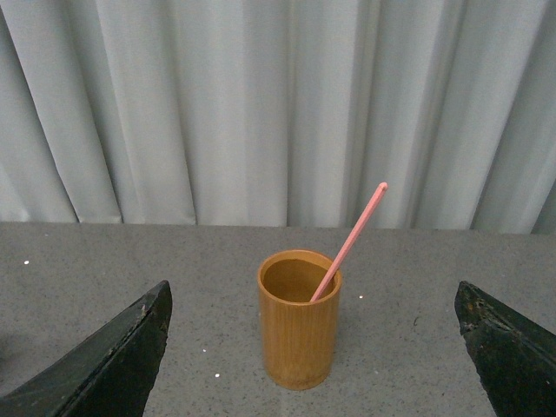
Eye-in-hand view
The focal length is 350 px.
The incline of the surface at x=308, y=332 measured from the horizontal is 89°.
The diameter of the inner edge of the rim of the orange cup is 0.075 m.
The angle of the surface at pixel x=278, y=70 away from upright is 2°.
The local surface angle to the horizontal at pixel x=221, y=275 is 0°.
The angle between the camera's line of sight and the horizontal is 30°.
